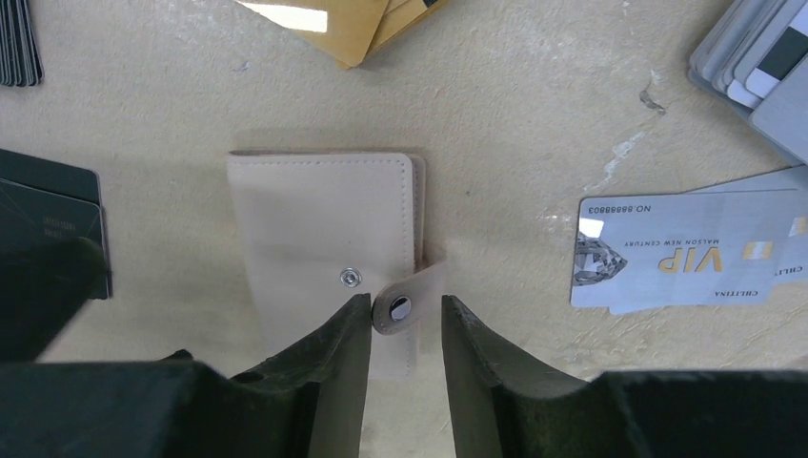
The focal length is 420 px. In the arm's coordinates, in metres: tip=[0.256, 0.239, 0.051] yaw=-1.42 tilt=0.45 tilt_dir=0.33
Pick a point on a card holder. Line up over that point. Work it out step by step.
Card holder: pixel (319, 229)
Where the gripper would land: (407, 301)
Offset right in the image ≈ -0.037 m
Offset up in the image ≈ 0.020 m
Image right, in the arm's axes = (cos(yaw), sin(yaw)) = (cos(-1.42), sin(-1.42)) = (0.150, -0.989)
Image up, in the arm's axes = (-sin(yaw), cos(yaw)) = (0.989, 0.150)
Move = offset right · image right + offset up · image up = -0.037 · (0.150, -0.989) + 0.020 · (0.989, 0.150) = (0.014, 0.040) m
Target = tip + move = (0.256, 0.239) + (0.014, 0.040) = (0.270, 0.279) m
Length of the move = √(0.014² + 0.040²) = 0.042 m
Lined up before the move (within 0.02 m)? 0.042 ≥ 0.02, so no
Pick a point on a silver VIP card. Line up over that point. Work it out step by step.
Silver VIP card: pixel (686, 258)
Where the gripper would land: (407, 301)
Offset right in the image ≈ 0.118 m
Offset up in the image ≈ 0.004 m
Image right, in the arm's axes = (cos(yaw), sin(yaw)) = (cos(-1.42), sin(-1.42)) = (0.150, -0.989)
Image up, in the arm's axes = (-sin(yaw), cos(yaw)) = (0.989, 0.150)
Move = offset right · image right + offset up · image up = 0.118 · (0.150, -0.989) + 0.004 · (0.989, 0.150) = (0.022, -0.116) m
Target = tip + move = (0.256, 0.239) + (0.022, -0.116) = (0.278, 0.123) m
Length of the move = √(0.022² + (-0.116)²) = 0.118 m
Lined up before the move (within 0.02 m)? 0.118 ≥ 0.02, so no
